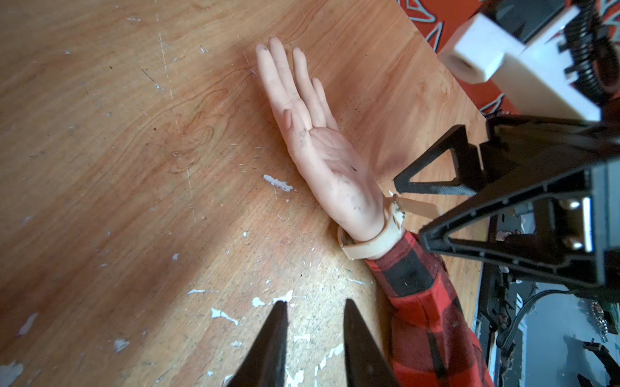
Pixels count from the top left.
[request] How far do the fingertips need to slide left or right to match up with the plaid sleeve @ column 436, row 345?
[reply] It's 10.5 centimetres to the right.
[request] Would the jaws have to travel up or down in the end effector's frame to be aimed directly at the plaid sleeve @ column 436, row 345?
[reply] It's down in the gripper's frame.
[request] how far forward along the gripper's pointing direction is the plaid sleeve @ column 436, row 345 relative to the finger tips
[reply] 4.6 centimetres.
